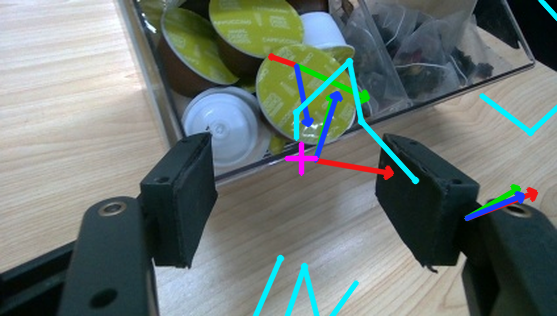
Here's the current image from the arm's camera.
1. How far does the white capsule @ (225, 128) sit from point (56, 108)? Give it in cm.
My estimate is 18.7 centimetres.
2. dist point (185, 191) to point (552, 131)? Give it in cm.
I'd say 37.7 centimetres.
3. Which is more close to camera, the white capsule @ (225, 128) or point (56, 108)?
Closer: the white capsule @ (225, 128)
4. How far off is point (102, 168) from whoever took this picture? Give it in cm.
Close to 20.6 centimetres.
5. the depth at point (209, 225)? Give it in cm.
Depth: 18.8 centimetres.
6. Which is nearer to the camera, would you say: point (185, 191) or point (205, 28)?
Looks like point (185, 191).
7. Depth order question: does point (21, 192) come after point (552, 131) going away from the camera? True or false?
false
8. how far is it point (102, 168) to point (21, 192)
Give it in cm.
Roughly 4.9 centimetres in a straight line.
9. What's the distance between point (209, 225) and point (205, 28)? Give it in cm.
Approximately 12.4 centimetres.
